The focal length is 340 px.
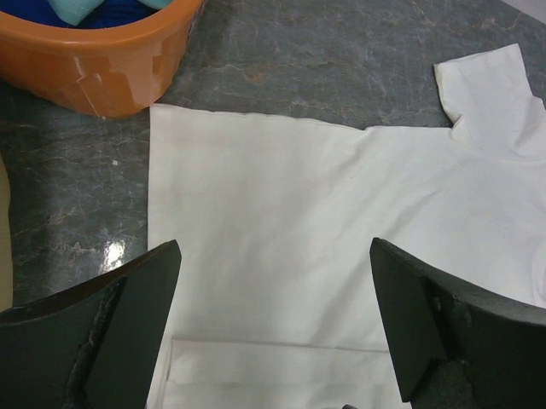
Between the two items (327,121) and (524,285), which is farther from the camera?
(524,285)

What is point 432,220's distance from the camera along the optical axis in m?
0.429

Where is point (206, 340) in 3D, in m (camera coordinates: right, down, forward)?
(-0.070, 0.131, 0.323)

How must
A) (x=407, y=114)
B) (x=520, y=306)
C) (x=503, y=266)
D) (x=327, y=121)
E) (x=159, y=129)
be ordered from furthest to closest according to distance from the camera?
(x=503, y=266) → (x=407, y=114) → (x=327, y=121) → (x=159, y=129) → (x=520, y=306)

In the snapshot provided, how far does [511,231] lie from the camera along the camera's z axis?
0.481 metres

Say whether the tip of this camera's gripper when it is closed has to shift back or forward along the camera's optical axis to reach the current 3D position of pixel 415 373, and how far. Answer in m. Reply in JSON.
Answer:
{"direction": "back", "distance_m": 0.049}

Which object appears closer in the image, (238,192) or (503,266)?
(238,192)

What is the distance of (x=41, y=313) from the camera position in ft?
0.231

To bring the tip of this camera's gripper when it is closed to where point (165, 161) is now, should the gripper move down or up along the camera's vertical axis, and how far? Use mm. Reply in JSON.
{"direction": "up", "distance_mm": 63}

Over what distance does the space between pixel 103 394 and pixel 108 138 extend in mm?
280

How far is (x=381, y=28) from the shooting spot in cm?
44.1

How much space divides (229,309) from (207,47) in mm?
276

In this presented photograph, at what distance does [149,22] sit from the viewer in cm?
17.0

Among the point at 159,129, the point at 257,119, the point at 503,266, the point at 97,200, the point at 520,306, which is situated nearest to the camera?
the point at 520,306

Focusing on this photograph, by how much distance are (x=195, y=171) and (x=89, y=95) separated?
0.121 m

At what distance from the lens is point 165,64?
249mm

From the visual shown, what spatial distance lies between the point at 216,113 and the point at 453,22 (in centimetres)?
39.4

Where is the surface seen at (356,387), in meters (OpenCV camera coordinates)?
(0.088, 0.203, 0.372)

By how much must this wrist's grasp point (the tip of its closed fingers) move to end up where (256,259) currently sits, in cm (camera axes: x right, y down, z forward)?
(-2.1, 3.7, 20.0)

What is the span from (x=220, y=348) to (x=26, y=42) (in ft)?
0.932

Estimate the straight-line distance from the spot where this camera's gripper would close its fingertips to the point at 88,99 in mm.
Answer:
196

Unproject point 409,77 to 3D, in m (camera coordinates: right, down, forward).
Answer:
(0.177, -0.174, 0.447)

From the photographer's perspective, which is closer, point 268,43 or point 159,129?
point 159,129

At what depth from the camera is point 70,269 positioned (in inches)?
11.47

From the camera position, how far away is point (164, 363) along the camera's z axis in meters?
0.308

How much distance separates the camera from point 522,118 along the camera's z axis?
0.512 meters

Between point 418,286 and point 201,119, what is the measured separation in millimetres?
298
